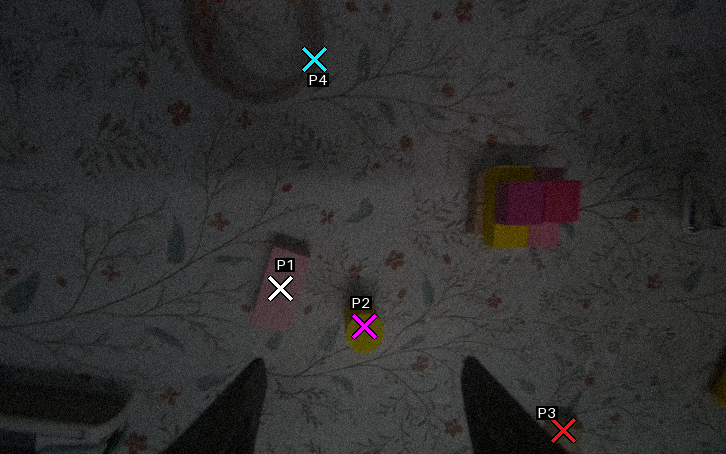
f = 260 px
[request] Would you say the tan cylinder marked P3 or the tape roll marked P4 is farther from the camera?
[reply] tan cylinder
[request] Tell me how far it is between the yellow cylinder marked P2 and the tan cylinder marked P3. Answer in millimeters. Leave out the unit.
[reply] 237
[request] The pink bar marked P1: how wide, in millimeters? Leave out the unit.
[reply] 30
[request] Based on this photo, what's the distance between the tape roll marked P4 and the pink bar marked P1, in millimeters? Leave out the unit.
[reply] 156
